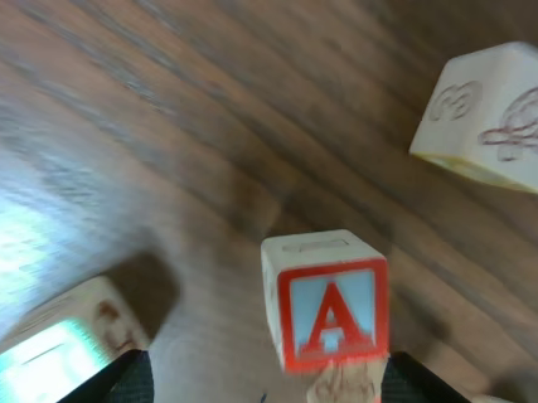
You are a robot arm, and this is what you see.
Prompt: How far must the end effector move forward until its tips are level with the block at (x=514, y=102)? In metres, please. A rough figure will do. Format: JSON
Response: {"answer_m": 0.03}

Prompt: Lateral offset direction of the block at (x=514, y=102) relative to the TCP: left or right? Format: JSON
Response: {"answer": "right"}

